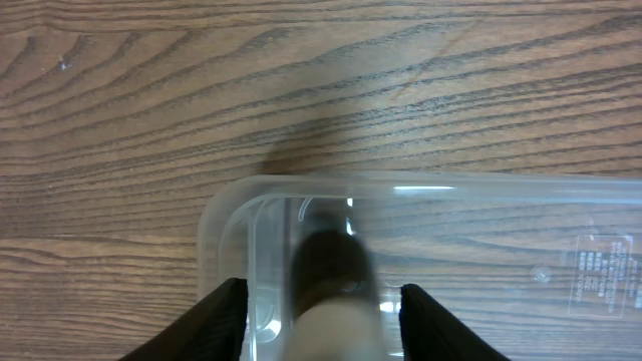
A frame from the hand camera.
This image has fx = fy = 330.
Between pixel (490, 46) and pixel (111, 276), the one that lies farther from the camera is pixel (111, 276).
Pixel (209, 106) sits 18.8cm from the camera.
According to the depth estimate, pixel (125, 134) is 19.3cm from the camera.
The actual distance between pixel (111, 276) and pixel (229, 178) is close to 10.1cm.
